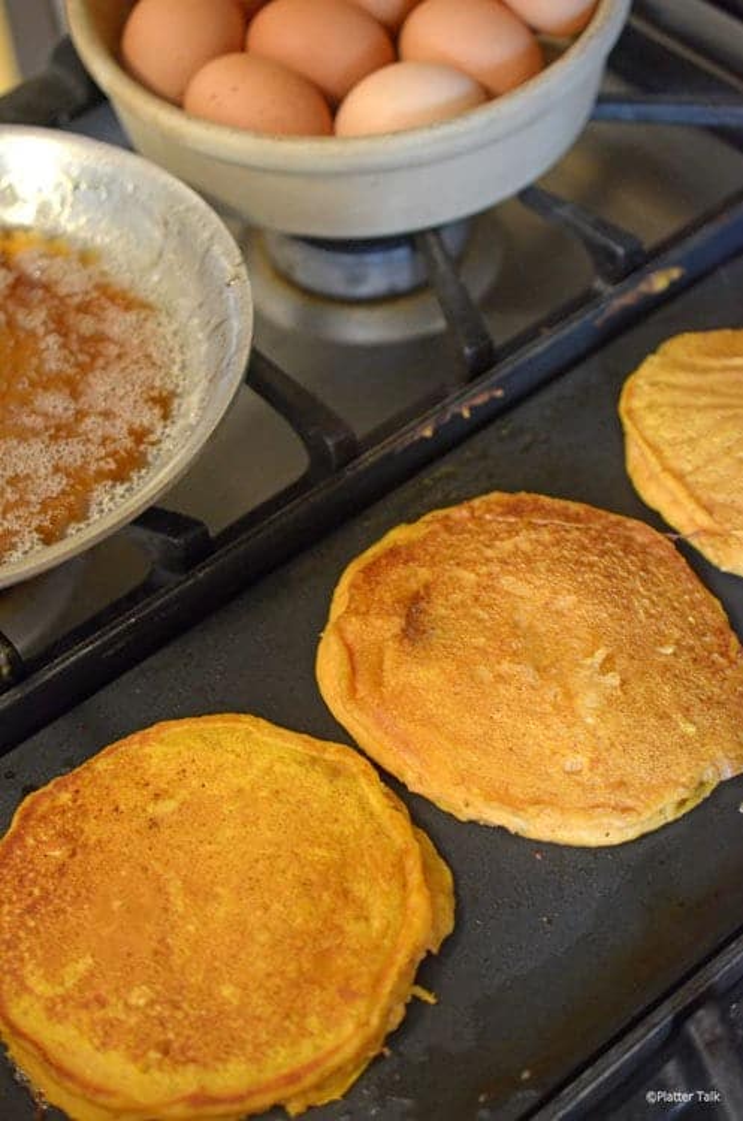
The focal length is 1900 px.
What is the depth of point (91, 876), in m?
0.619
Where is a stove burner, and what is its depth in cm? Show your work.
Position in the image: (370, 310)
Edges: (256, 298), (498, 271)
Size in the image = √((498 − 256)² + (298 − 271)²) = 244 px
Actual size ≈ 9.8 cm
Distance = focal length × actual size ÷ size in the image = 1900 × 9.8 ÷ 244 = 76.3 cm
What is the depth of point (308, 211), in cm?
70.7
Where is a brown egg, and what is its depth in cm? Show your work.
Position in the image: (257, 97)
Edges: (190, 81), (331, 115)
Size in the image = √((331 − 190)² + (115 − 81)²) = 145 px
Actual size ≈ 5.5 cm
Distance = focal length × actual size ÷ size in the image = 1900 × 5.5 ÷ 145 = 72.1 cm
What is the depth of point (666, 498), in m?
0.702
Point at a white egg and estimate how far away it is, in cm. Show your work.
Position in the image: (407, 99)
Edges: (337, 115), (480, 85)
Size in the image = √((480 − 337)² + (115 − 85)²) = 146 px
Actual size ≈ 5.5 cm
Distance = focal length × actual size ÷ size in the image = 1900 × 5.5 ÷ 146 = 71.6 cm
